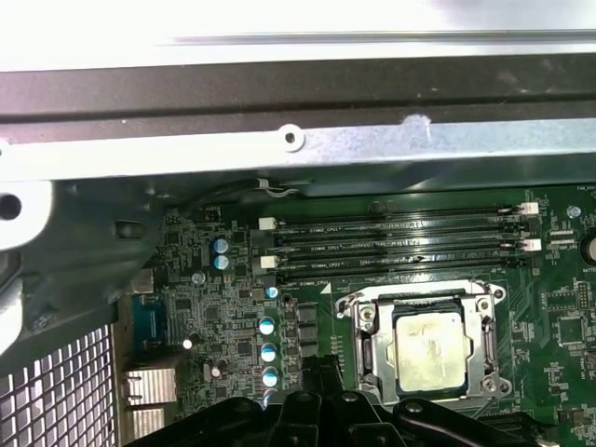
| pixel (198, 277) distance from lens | 0.207m |
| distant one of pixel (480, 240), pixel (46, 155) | Pixel (480, 240) |
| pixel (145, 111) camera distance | 0.062m |
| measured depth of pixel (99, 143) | 0.062m |
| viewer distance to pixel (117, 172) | 0.063m |
